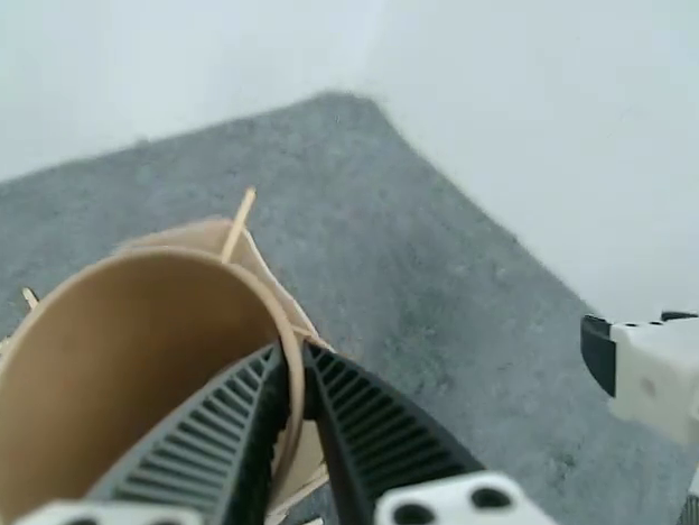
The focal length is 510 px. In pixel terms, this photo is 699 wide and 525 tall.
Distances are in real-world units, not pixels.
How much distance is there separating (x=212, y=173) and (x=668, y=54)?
1.552 ft

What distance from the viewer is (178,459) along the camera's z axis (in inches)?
3.40

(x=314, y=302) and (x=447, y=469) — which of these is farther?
(x=314, y=302)

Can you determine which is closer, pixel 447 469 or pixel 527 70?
pixel 447 469

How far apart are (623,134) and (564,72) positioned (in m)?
0.091

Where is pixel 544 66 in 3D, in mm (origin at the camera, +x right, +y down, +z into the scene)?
(213, -213, 562)

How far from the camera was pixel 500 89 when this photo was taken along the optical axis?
0.603m

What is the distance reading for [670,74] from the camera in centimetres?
48.7

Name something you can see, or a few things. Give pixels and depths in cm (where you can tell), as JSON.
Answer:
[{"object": "white wall", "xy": [527, 119], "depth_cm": 59.1}, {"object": "brown paper cup", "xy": [113, 377]}]

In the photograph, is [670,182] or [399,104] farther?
[399,104]

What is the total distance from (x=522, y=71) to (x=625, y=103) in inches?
4.58

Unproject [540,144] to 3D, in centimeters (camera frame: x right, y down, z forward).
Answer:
(21.7, -13.5, 58.8)

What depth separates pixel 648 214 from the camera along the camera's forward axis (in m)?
0.528

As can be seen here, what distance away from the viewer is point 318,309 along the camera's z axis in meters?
0.479

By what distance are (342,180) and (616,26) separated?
0.314 m

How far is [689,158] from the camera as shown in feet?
1.626

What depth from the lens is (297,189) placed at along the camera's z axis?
1.876ft

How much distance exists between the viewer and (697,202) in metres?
0.498
